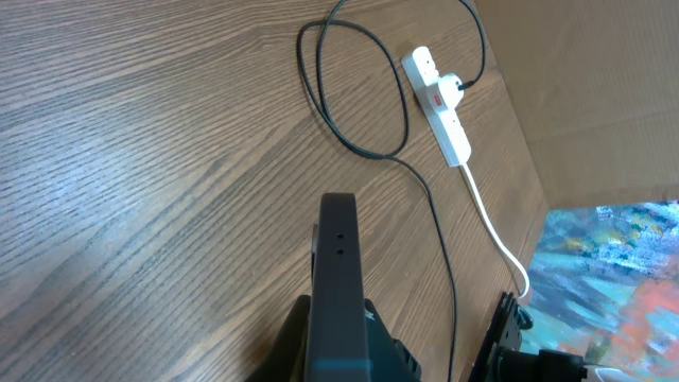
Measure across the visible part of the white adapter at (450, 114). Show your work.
Physical span ≈ 20.5 cm
Edges: (419, 47), (469, 156)
Span in pixels = sqrt((469 - 419)^2 + (156 - 47)^2) = 120 px
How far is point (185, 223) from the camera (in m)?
0.29
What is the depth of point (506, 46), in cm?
80.4
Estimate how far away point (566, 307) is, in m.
1.10
